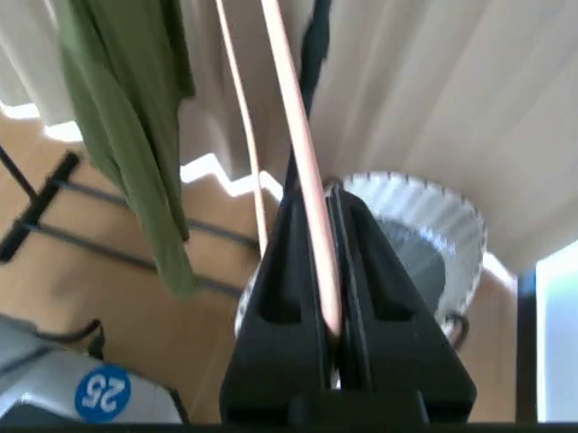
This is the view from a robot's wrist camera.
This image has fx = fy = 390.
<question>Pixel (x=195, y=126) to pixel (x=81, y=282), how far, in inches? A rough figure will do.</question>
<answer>20 inches</answer>
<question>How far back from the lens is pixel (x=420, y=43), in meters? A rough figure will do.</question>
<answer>0.65 meters</answer>
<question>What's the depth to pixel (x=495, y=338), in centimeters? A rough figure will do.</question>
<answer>110 centimeters</answer>
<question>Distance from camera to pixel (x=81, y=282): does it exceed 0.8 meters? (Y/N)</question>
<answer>Y</answer>
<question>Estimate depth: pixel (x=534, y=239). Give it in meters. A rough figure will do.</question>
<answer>1.09 meters</answer>
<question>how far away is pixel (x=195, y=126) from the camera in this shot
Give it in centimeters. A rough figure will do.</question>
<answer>106 centimeters</answer>
